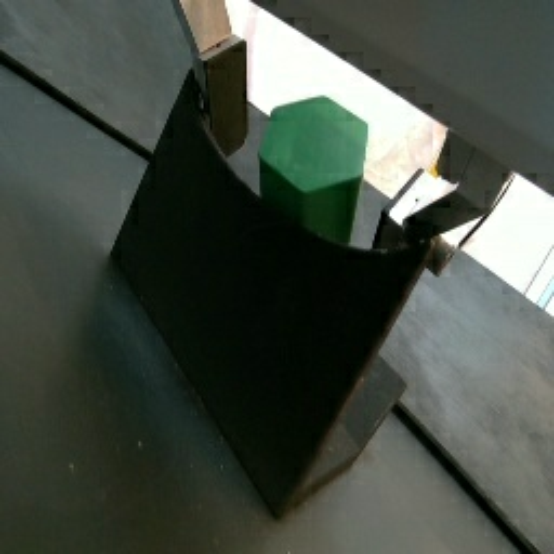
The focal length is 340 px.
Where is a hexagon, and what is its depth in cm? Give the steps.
Pixel: (312, 152)
Edge pixels: (261, 155), (363, 176)
Apparent span = sqrt((363 - 261)**2 + (176 - 155)**2) = 104 px
Actual span ~ 3.5 cm
Depth = focal length * actual span / apparent span = 340 * 3.5 / 104 = 11.4 cm
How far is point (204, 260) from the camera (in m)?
0.131
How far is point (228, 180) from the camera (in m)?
0.129
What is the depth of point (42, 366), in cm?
8.5
